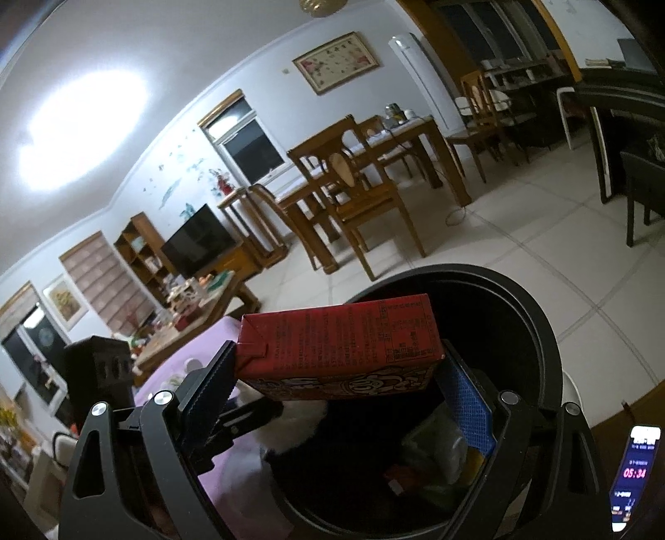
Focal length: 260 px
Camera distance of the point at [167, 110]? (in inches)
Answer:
100.2 in or so.
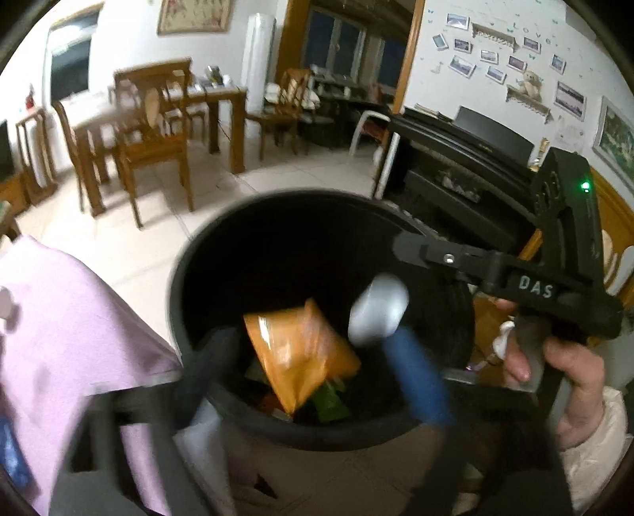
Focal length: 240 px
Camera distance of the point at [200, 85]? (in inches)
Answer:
55.1 in or so.
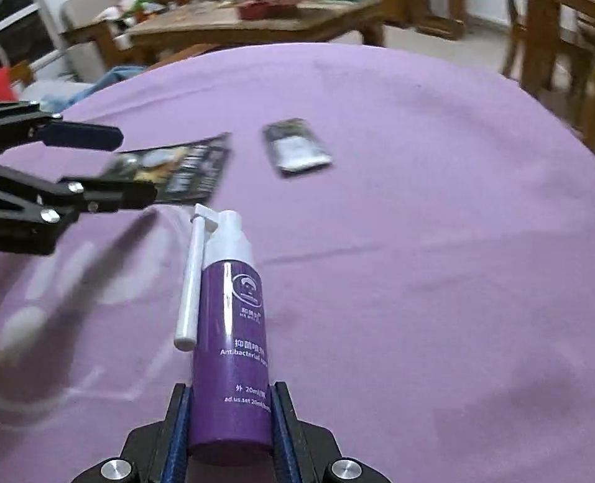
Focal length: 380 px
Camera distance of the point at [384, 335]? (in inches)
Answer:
5.7 in or so.
